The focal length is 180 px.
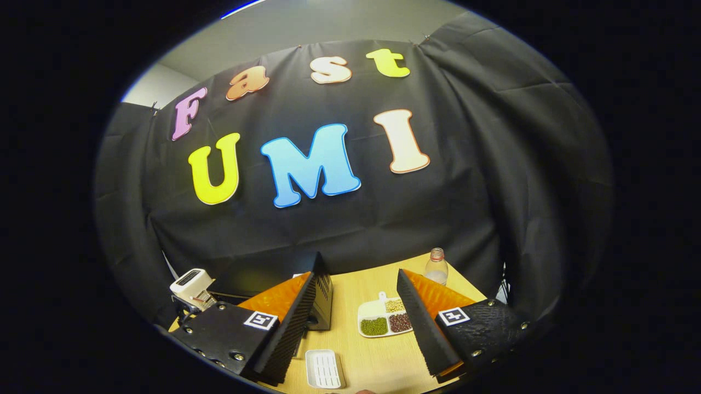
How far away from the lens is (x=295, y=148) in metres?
0.609

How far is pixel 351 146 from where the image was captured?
0.626 m

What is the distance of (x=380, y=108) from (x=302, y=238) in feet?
2.182

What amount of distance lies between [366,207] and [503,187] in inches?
22.90

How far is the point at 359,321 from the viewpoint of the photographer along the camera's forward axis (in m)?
0.348

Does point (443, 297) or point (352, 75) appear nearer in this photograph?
point (443, 297)

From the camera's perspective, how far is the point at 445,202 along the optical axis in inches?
25.03

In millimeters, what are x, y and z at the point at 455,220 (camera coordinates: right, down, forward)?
(429, 92, 638)

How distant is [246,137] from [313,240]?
0.540m

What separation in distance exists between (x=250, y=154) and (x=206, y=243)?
0.513 metres

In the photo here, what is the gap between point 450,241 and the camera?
63.6cm

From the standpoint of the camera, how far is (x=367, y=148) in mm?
628

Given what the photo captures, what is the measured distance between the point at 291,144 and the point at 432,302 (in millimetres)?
670

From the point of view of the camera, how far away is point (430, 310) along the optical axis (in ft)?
0.247

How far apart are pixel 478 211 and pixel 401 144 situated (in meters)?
0.477

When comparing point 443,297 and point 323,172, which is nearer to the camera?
point 443,297

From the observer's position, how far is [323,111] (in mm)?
604

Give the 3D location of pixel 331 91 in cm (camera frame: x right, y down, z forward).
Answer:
(-8.7, -51.7, 59.5)

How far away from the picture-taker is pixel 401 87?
2.023 ft

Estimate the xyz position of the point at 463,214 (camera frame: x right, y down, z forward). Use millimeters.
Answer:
(469, 67, 637)

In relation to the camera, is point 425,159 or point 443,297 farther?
point 425,159
